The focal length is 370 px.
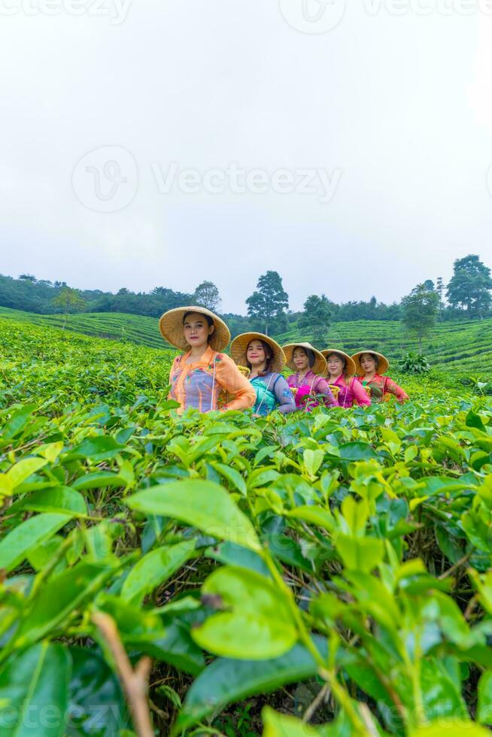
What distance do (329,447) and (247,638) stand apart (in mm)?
586

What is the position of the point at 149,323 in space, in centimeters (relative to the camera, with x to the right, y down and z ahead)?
(-805, -373, 3117)

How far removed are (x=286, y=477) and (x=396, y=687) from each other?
31 cm

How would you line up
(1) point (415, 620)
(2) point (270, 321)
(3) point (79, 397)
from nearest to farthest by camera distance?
1. (1) point (415, 620)
2. (3) point (79, 397)
3. (2) point (270, 321)

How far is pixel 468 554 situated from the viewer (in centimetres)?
48

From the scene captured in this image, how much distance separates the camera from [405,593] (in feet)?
1.14

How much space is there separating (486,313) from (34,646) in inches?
1912

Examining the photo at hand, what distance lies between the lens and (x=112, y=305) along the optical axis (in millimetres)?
38844

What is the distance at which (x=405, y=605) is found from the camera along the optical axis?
0.30 metres

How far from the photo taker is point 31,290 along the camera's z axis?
142ft

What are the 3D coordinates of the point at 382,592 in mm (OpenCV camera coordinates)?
(104, 171, 286)

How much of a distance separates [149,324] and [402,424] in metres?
31.0

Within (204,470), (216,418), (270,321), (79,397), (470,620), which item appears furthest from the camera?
(270,321)

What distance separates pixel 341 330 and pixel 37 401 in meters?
33.1

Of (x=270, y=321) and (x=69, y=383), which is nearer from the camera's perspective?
(x=69, y=383)

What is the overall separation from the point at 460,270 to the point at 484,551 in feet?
173

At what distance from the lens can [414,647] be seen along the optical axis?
0.96 feet

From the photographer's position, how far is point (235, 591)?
0.92 ft

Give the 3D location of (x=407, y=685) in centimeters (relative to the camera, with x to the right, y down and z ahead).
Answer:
(12, 24, 29)

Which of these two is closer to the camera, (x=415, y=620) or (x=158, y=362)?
(x=415, y=620)

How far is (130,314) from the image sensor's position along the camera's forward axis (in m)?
35.4

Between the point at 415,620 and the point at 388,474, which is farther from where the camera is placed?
the point at 388,474

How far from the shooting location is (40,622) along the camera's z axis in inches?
11.2
